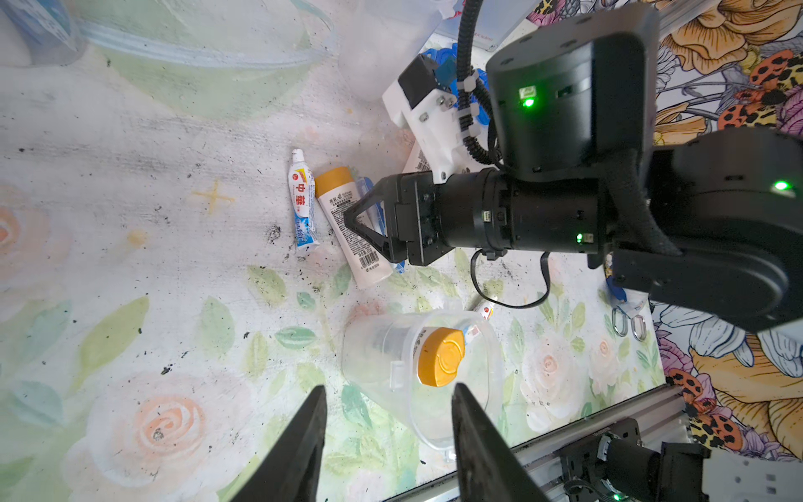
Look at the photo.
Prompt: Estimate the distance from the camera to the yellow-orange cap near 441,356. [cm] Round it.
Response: 19

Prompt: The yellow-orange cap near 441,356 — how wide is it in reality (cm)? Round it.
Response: 3

